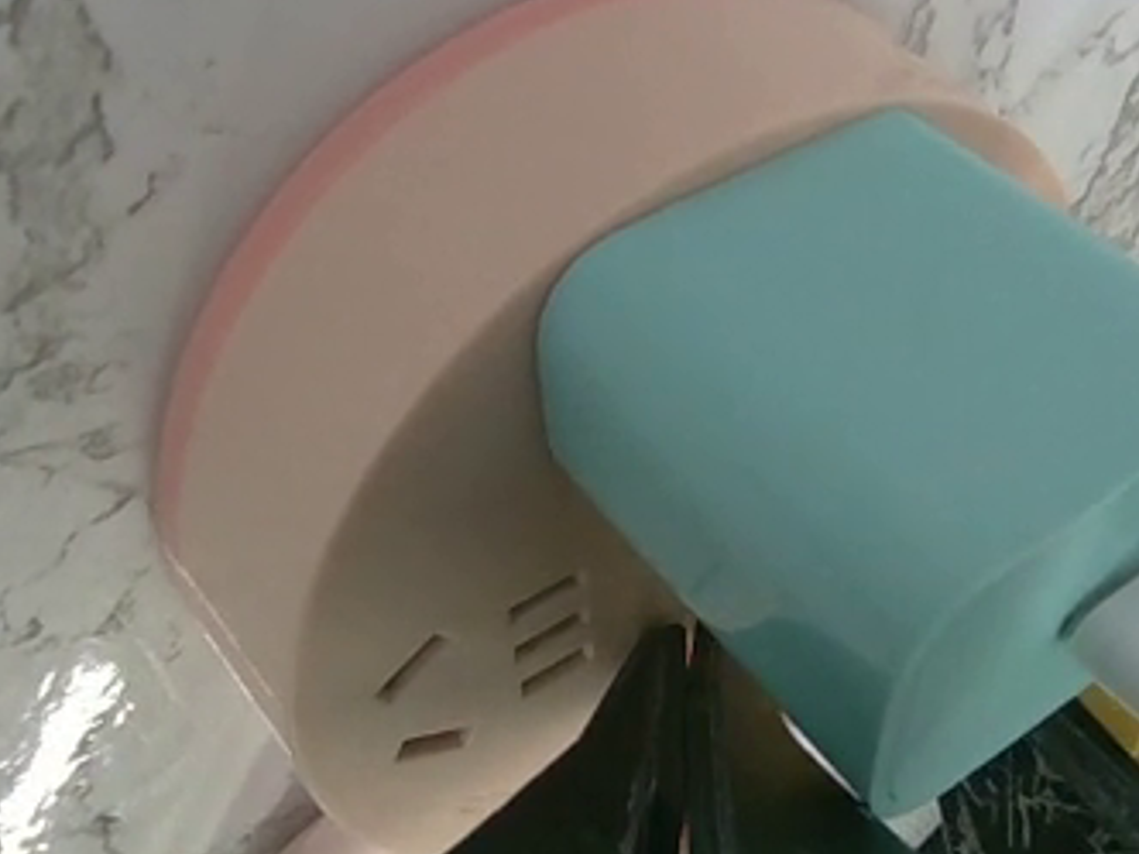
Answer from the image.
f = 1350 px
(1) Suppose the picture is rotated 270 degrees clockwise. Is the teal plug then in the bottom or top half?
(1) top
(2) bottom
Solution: (1)
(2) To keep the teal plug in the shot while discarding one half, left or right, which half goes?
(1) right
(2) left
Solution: (2)
